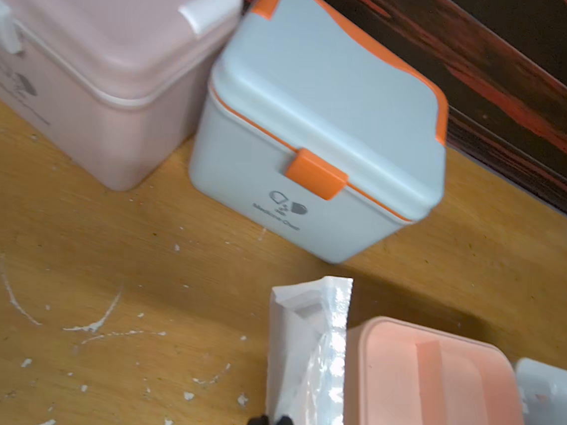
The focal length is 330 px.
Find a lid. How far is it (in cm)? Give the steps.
Pixel: (306, 75)
Opposite edges: (234, 35), (442, 191)
Size in pixels = √((442 - 234)² + (191 - 35)²) = 260 px
True size ≈ 20.1 cm
Depth = focal length · true size / size in pixels = 330 · 20.1 / 260 = 25.5 cm
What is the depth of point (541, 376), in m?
0.326
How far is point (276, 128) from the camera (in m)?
0.256
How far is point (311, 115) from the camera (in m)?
0.246
